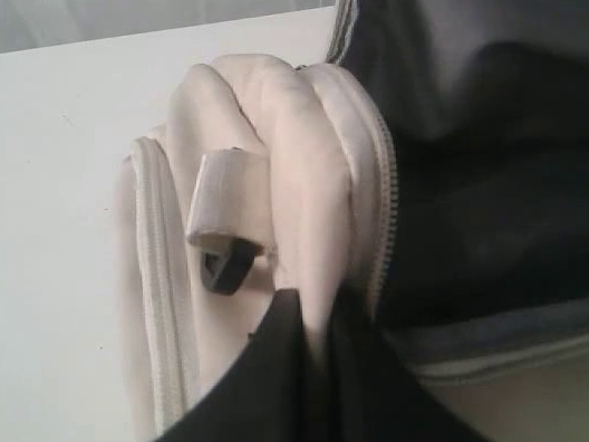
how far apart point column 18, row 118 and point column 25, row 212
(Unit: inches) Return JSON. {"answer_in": 5.9}
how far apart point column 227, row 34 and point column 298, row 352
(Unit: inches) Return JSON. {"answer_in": 23.7}
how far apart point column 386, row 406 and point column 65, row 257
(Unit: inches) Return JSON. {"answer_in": 15.5}
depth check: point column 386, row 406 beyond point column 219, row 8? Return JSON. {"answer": false}
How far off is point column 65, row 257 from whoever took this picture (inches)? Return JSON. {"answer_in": 16.6}
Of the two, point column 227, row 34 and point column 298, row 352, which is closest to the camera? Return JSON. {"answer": "point column 298, row 352"}
